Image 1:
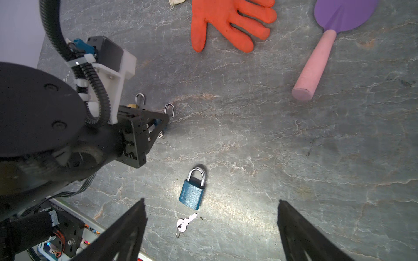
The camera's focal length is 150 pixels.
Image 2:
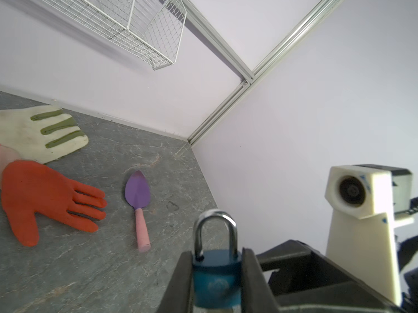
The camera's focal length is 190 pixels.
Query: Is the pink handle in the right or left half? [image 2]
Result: left
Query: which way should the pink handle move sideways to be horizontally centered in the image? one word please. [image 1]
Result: left
